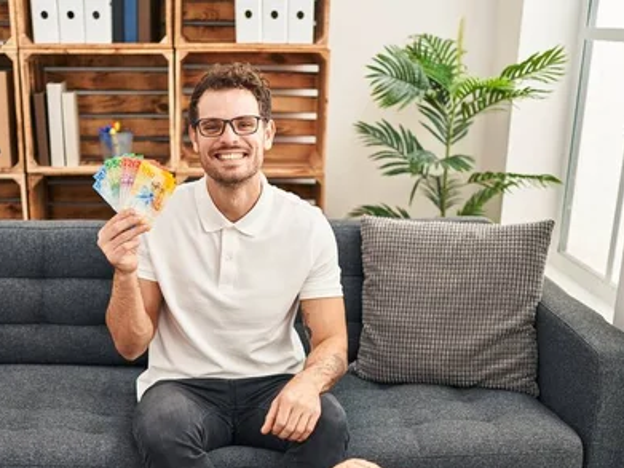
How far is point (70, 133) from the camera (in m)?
3.402
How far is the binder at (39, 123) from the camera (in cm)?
337.7
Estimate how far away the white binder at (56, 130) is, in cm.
337.1
